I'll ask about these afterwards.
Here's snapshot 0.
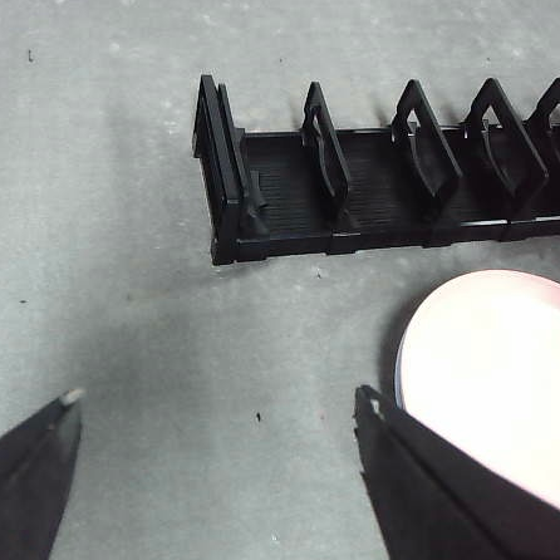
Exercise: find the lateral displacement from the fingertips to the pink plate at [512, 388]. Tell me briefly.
From here, 20.4 cm to the right.

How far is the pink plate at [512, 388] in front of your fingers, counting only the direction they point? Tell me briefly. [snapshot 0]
About 24.2 cm.

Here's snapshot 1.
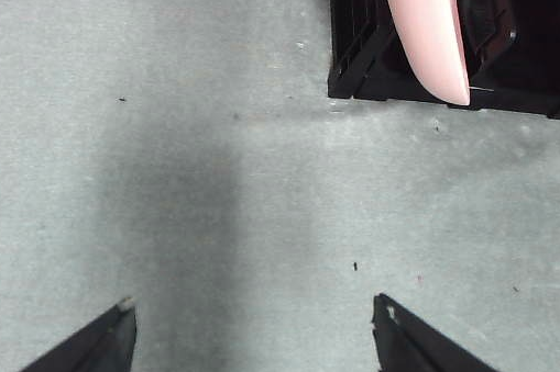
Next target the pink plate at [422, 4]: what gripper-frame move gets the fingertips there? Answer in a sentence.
The move is 7.2 cm to the right, 7.1 cm up and 13.0 cm forward.

